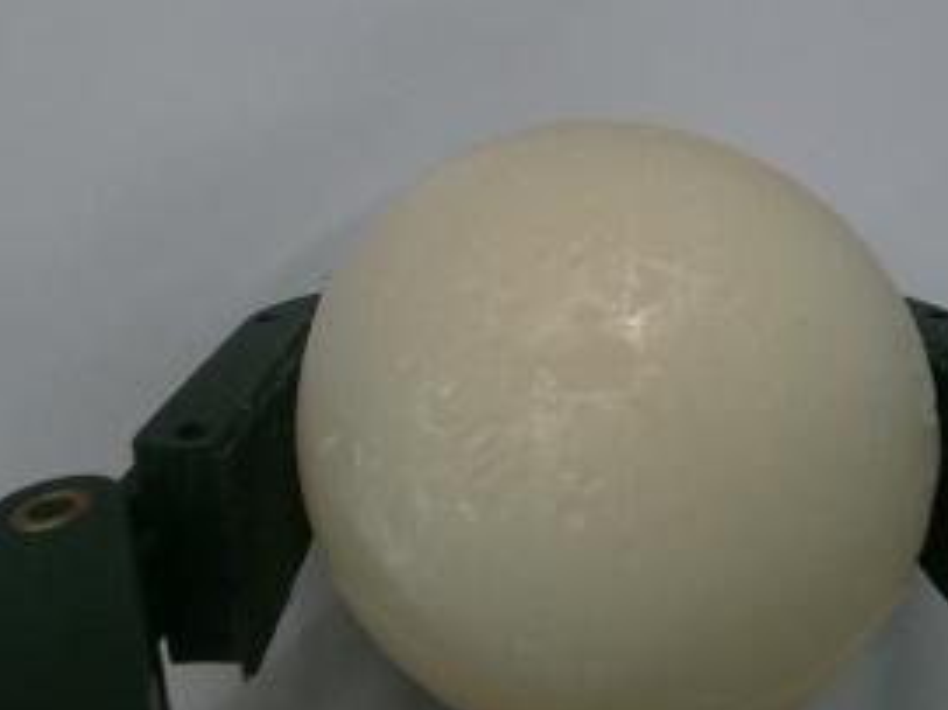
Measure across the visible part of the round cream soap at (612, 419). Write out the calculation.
True size ≈ 6.1 cm
Edge pixels: (299, 419), (935, 419)
Apparent size = 935 − 299 = 636 px
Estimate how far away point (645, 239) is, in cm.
7.3
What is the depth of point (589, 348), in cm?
6.8
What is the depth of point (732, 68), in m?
0.134
